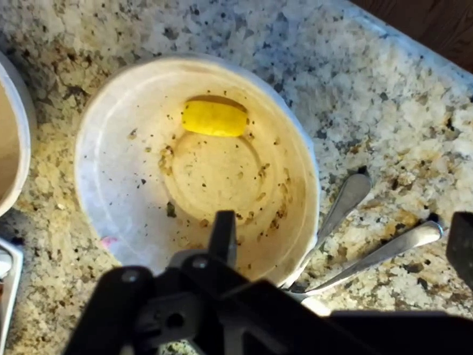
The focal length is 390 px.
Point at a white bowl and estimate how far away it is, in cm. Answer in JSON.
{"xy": [150, 165], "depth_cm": 36.5}
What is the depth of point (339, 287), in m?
0.368
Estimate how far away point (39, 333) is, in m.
0.492
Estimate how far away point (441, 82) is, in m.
0.289
